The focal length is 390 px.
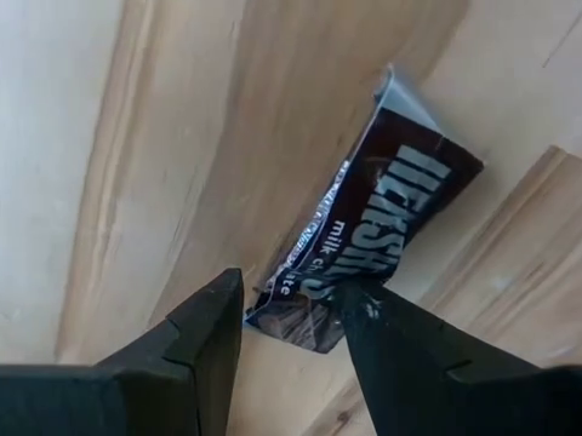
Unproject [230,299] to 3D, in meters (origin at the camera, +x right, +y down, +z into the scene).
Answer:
(-0.013, 0.017, 0.083)

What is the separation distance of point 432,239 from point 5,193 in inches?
4.30

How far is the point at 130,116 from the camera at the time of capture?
8.5cm

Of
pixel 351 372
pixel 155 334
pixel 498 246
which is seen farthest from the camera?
pixel 351 372

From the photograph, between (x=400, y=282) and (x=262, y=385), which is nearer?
(x=400, y=282)

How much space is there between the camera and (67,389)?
1.30 inches

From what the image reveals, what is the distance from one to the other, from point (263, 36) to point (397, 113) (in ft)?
0.10

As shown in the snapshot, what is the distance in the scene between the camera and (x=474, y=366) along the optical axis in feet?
0.20

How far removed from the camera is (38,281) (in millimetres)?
114

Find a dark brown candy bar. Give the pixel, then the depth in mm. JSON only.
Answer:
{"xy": [371, 230], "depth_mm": 89}

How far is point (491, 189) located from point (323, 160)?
3.6 cm

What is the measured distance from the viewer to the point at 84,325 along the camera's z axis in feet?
0.40

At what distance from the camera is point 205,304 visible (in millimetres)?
79

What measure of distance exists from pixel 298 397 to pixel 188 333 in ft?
0.23

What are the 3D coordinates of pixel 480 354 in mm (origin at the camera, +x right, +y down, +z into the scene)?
(30, 22, 64)

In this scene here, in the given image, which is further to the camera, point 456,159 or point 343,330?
point 343,330

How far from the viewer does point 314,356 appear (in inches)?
4.50

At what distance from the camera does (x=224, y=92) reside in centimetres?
8.1
